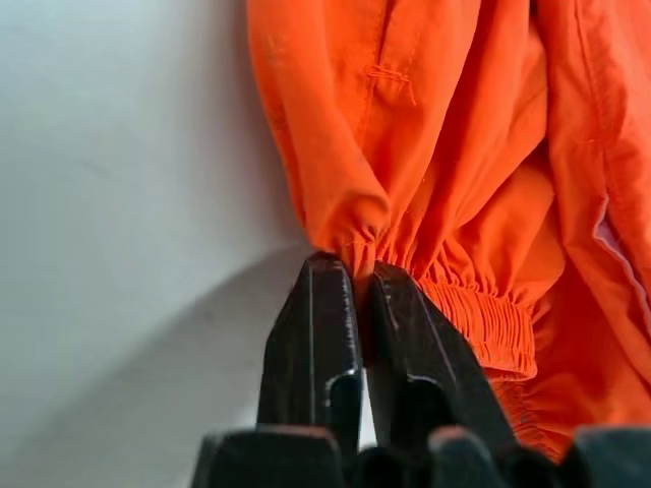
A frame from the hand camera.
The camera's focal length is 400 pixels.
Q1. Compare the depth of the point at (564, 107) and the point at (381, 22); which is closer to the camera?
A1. the point at (381, 22)

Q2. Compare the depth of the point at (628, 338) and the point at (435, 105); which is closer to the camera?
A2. the point at (435, 105)

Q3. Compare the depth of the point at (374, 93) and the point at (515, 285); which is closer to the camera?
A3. the point at (374, 93)

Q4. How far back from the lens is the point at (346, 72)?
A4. roughly 0.093 meters

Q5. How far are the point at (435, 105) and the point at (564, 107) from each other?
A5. roughly 0.058 meters

